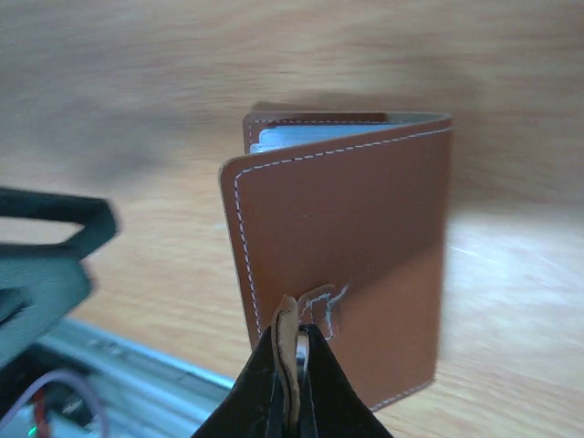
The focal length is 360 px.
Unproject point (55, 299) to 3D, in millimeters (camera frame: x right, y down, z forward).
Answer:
(-66, 23, 100)

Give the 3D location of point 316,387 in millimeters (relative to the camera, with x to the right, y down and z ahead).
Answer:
(5, 29, 61)

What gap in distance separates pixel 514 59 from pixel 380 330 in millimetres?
93

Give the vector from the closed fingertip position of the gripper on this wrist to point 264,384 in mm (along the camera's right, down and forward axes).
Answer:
(-5, -5, -34)

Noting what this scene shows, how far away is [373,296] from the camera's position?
0.369 feet

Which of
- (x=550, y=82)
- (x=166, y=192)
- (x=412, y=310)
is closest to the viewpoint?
(x=550, y=82)

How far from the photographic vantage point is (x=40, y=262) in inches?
3.79

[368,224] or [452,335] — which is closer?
[368,224]

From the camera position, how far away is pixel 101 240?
0.152 m

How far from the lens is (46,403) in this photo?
13.14 inches

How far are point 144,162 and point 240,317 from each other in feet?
0.321

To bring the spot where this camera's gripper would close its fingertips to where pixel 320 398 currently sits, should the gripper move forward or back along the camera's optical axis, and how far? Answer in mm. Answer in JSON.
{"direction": "back", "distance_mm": 38}

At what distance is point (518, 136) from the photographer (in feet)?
0.367

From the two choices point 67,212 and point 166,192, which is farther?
point 166,192

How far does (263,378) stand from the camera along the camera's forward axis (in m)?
0.064

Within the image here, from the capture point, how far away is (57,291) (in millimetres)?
100

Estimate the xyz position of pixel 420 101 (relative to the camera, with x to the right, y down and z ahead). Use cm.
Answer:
(4.5, -3.9, 12.1)

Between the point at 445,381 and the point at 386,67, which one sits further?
the point at 445,381

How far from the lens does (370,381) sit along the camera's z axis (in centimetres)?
12.1

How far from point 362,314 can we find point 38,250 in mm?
95

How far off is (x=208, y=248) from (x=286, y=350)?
0.405ft

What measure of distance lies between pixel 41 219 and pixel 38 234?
15.2 centimetres

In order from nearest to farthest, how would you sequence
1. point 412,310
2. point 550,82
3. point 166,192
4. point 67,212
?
point 550,82 → point 412,310 → point 67,212 → point 166,192

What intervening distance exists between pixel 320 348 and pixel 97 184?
192 mm

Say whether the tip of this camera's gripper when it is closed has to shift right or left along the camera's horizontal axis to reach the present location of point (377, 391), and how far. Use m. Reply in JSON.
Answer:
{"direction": "right", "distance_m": 0.030}

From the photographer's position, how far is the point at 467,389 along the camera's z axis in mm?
149

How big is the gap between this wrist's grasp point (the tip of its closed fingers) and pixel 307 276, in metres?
0.019
